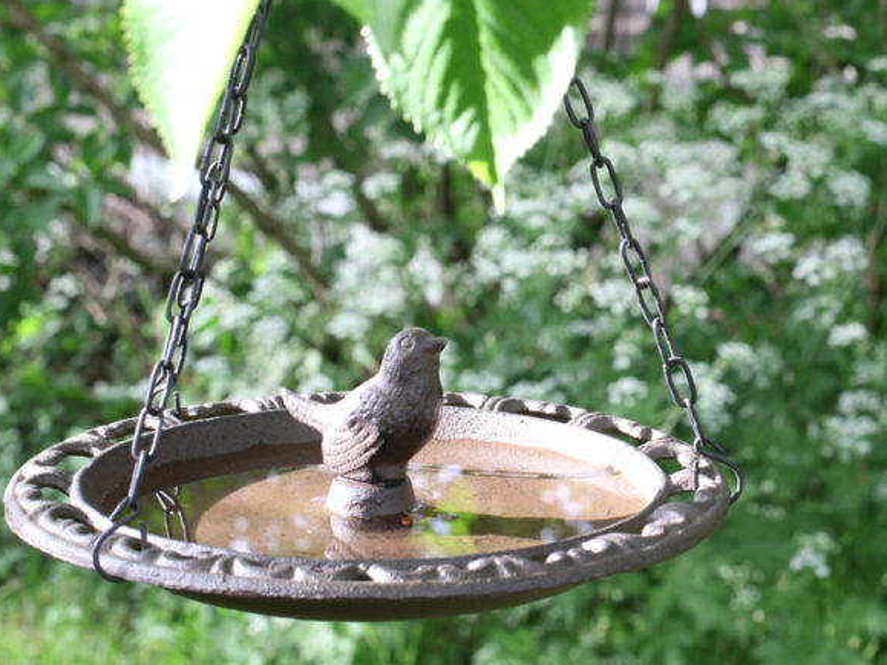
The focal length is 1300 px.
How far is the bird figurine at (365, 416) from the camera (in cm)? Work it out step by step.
Edge pixels: (295, 419), (447, 341)
True size ≈ 15.7 cm
Size in the image = √((447 − 295)² + (419 − 341)²) = 171 px
Distance = focal length × true size / size in the image = 1300 × 15.7 / 171 = 119.4 cm
